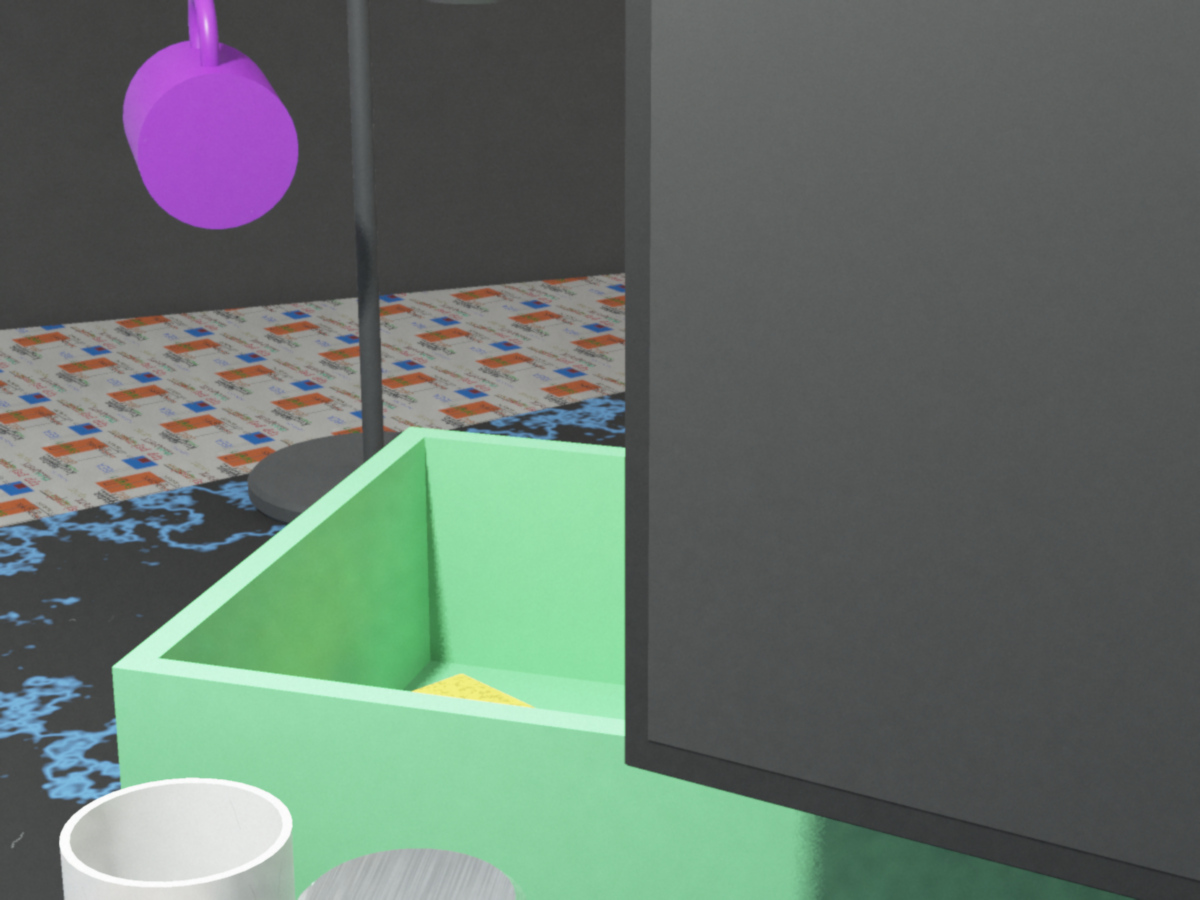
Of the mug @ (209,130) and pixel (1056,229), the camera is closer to pixel (1056,229).
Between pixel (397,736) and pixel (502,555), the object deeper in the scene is pixel (502,555).
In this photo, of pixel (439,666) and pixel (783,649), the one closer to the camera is pixel (783,649).
